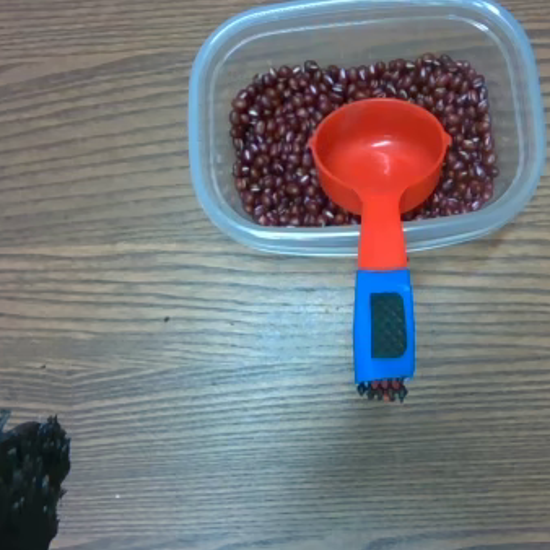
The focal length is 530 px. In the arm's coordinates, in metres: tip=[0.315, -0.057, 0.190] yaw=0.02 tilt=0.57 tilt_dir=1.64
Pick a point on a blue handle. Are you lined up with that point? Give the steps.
Blue handle: at (384, 311)
Going straight down, the gripper lands at: (341, 373)
Offset right in the image: about 0.018 m
Offset up in the image: about 0.030 m
Image right, in the arm's axes = (cos(yaw), sin(yaw)) = (cos(0.02), sin(0.02)) = (1.000, 0.020)
Image up, in the arm's axes = (-sin(yaw), cos(yaw)) = (-0.020, 1.000)
Move = offset right * image right + offset up * image up = 0.018 * (1.000, 0.020) + 0.030 * (-0.020, 1.000) = (0.017, 0.030) m
New position = tip + move = (0.315, -0.057) + (0.017, 0.030) = (0.332, -0.027) m
Length of the move = sqrt(0.017^2 + 0.030^2) = 0.034 m
Lined up (within 0.02 m)? 0.034 >= 0.02, so no
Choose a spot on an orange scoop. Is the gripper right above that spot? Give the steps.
Orange scoop: at (381, 140)
Going straight down, the gripper lands at: (341, 373)
Offset right in the image: about 0.021 m
Offset up in the image: about 0.124 m
Image right, in the arm's axes = (cos(yaw), sin(yaw)) = (cos(0.02), sin(0.02)) = (1.000, 0.020)
Image up, in the arm's axes = (-sin(yaw), cos(yaw)) = (-0.020, 1.000)
Move = offset right * image right + offset up * image up = 0.021 * (1.000, 0.020) + 0.124 * (-0.020, 1.000) = (0.019, 0.124) m
New position = tip + move = (0.315, -0.057) + (0.019, 0.124) = (0.334, 0.067) m
Length of the move = sqrt(0.019^2 + 0.124^2) = 0.125 m
Lined up (within 0.02 m)? 0.125 >= 0.02, so no
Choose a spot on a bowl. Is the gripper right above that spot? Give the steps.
Bowl: at (352, 30)
Going straight down, the gripper lands at: (341, 373)
Offset right in the image: about 0.005 m
Offset up in the image: about 0.168 m
Image right, in the arm's axes = (cos(yaw), sin(yaw)) = (cos(0.02), sin(0.02)) = (1.000, 0.020)
Image up, in the arm's axes = (-sin(yaw), cos(yaw)) = (-0.020, 1.000)
Move = offset right * image right + offset up * image up = 0.005 * (1.000, 0.020) + 0.168 * (-0.020, 1.000) = (0.002, 0.168) m
New position = tip + move = (0.315, -0.057) + (0.002, 0.168) = (0.317, 0.111) m
Length of the move = sqrt(0.002^2 + 0.168^2) = 0.168 m
Lined up (within 0.02 m)? 0.168 >= 0.02, so no
